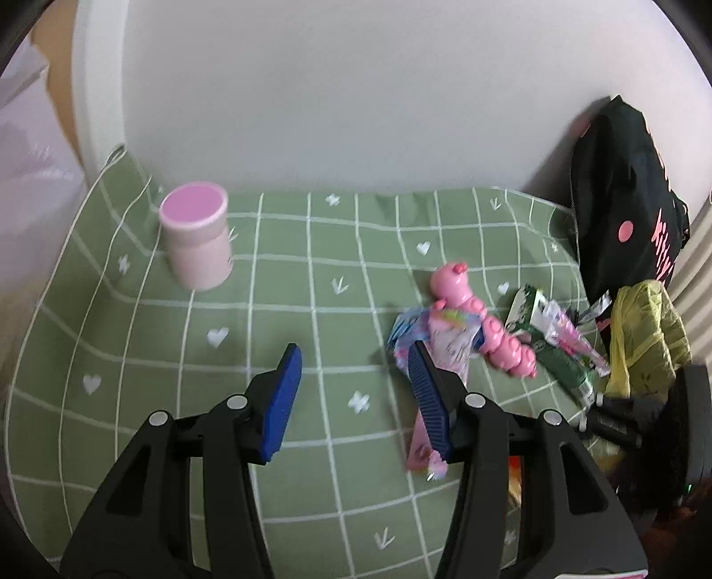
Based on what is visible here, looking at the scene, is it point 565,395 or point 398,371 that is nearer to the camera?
point 398,371

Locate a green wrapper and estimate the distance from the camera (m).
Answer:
(556, 352), 0.214 m

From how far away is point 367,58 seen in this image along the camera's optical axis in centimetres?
17.0

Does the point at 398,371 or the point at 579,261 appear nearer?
the point at 398,371

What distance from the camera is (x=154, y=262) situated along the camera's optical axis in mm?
185

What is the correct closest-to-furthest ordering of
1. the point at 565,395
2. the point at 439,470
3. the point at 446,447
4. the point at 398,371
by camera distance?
the point at 446,447, the point at 439,470, the point at 398,371, the point at 565,395

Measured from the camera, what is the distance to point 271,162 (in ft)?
0.772

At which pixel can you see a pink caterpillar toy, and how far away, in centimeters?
(491, 332), 21.0 centimeters

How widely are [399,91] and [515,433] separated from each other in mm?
260

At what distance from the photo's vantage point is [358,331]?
0.205 m

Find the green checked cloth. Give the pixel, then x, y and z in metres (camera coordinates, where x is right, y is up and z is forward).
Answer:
(267, 312), at (-0.062, -0.019, 0.193)

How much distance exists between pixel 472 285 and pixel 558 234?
18.5cm

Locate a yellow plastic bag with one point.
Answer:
(641, 339)

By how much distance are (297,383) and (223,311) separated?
10.5cm

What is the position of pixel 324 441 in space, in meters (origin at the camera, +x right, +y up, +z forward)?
(-0.017, -0.096, 0.149)

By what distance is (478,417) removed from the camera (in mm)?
67

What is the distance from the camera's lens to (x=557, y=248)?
27.9cm

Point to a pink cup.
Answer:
(196, 241)

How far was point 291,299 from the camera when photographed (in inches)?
8.11

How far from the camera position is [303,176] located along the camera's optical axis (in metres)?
0.256

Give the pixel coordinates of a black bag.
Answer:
(623, 187)

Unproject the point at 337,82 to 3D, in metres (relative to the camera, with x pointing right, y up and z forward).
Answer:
(-0.013, 0.172, 0.186)

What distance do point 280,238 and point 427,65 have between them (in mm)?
211
